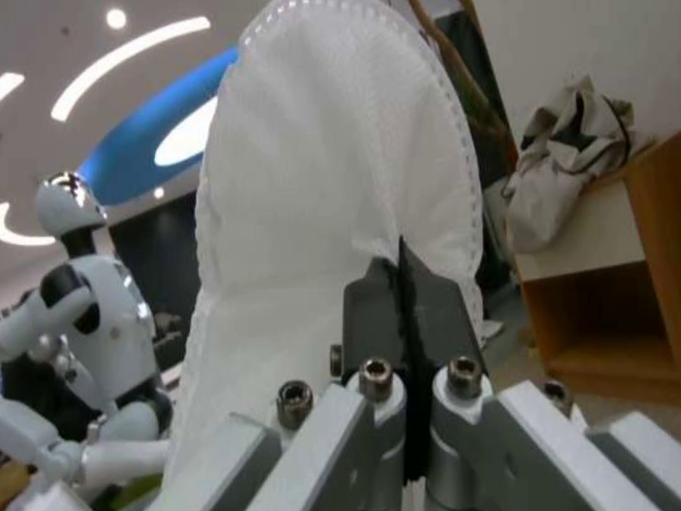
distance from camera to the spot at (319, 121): 14 cm
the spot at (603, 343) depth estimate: 112 cm
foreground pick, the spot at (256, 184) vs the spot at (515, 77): the spot at (256, 184)
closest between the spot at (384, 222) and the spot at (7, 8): the spot at (384, 222)
